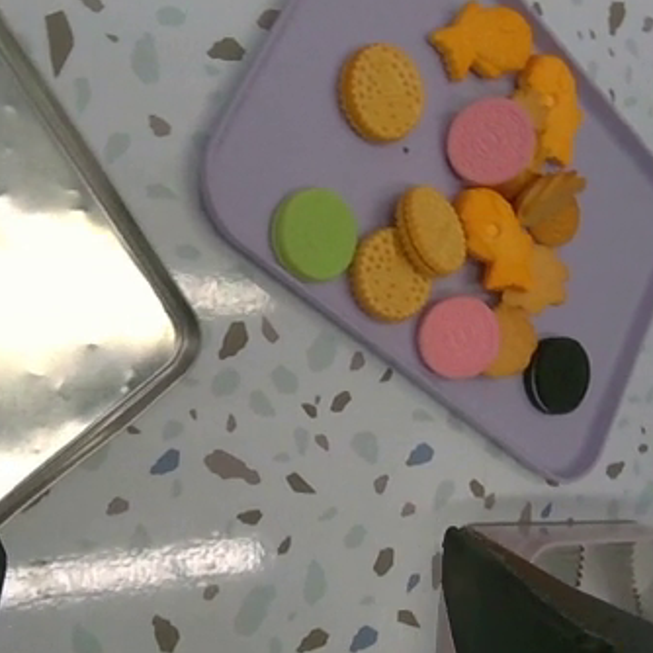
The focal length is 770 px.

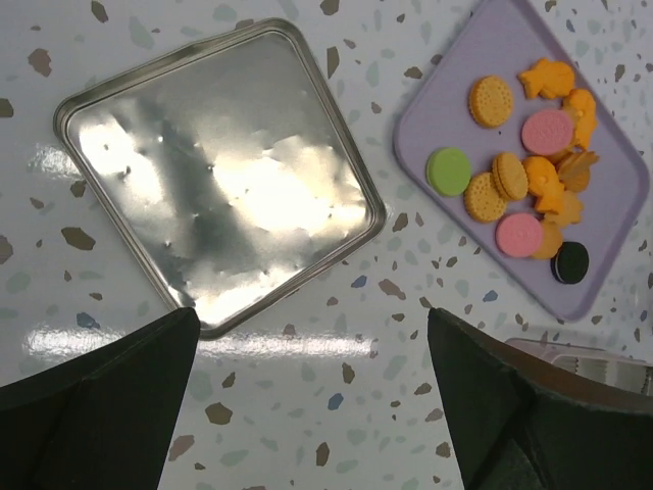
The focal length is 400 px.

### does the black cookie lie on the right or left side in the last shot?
right

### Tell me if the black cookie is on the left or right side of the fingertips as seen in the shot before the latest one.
right

